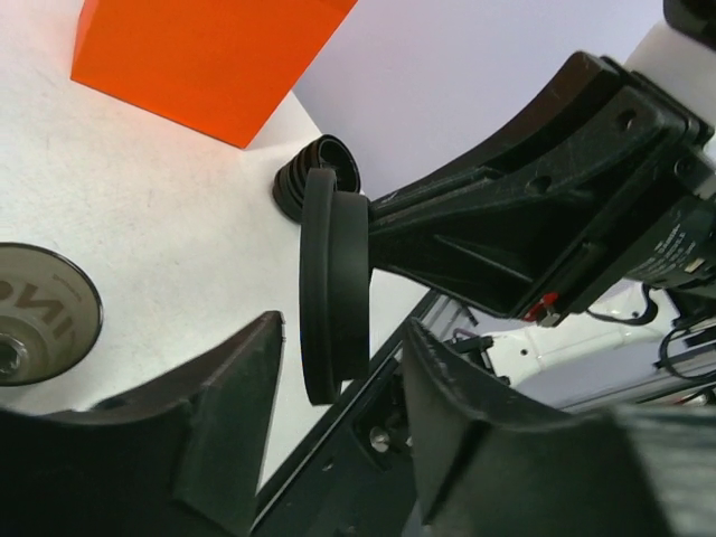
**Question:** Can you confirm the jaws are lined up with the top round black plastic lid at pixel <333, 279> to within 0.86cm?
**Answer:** No

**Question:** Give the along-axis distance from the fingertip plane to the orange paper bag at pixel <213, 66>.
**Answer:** 39.9cm

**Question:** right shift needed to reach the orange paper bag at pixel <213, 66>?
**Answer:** No

